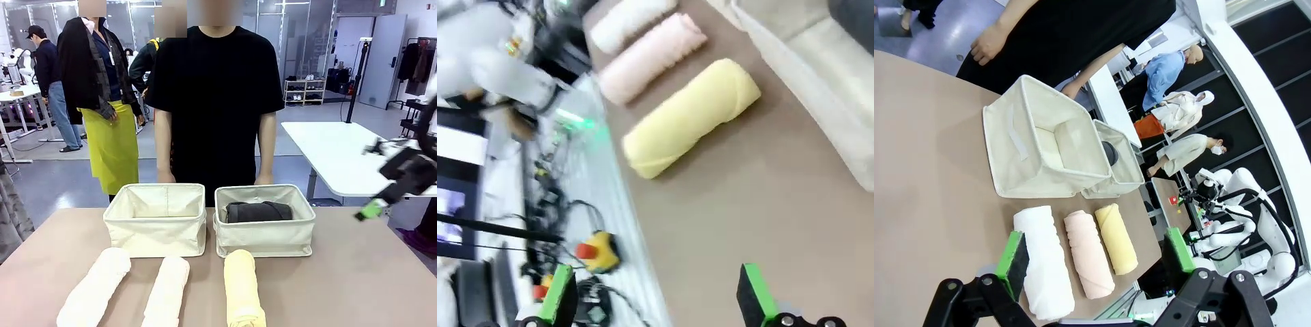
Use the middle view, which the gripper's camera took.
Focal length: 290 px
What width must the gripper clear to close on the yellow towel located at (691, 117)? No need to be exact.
73mm
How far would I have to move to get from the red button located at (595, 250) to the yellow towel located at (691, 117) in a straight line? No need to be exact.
406mm
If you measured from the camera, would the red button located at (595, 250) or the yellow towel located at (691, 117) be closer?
the yellow towel
